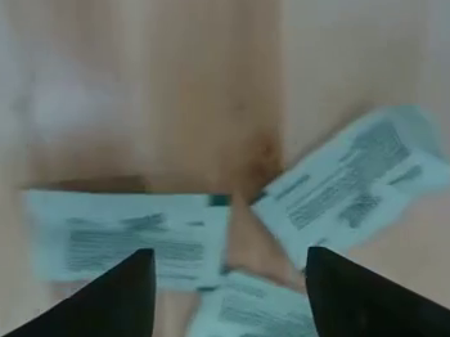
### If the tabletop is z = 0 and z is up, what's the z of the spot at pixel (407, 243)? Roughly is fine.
about 0 centimetres

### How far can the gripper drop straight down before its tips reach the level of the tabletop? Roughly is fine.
about 2 centimetres

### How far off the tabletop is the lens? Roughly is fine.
about 12 centimetres

